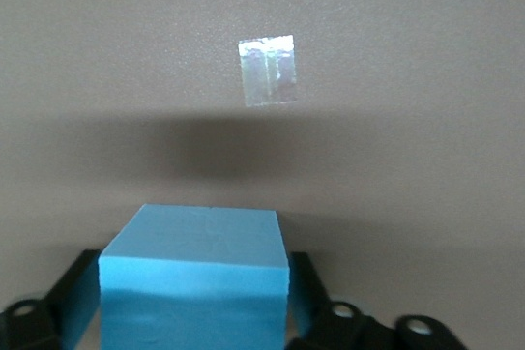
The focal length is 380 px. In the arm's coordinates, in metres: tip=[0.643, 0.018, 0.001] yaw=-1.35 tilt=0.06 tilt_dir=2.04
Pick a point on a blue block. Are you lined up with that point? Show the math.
Blue block: pixel (195, 277)
Where the gripper would land: (196, 263)
Offset right in the image ~ 0.006 m
Offset up in the image ~ 0.017 m, after correcting for the viewing angle (in raw pixels, the point is below the landing spot)
Image right, in the arm's axes = (cos(yaw), sin(yaw)) = (cos(-1.35), sin(-1.35)) = (0.219, -0.976)
Image up, in the arm's axes = (-sin(yaw), cos(yaw)) = (0.976, 0.219)
Move = offset right * image right + offset up * image up = 0.006 * (0.219, -0.976) + 0.017 * (0.976, 0.219) = (0.018, -0.002) m
Goal = tip + move = (0.643, 0.018) + (0.018, -0.002) = (0.661, 0.016) m
Distance to move = sqrt(0.018**2 + (-0.002)**2) = 0.018 m
Lined up (within 0.02 m)? 0.018 < 0.02, so yes
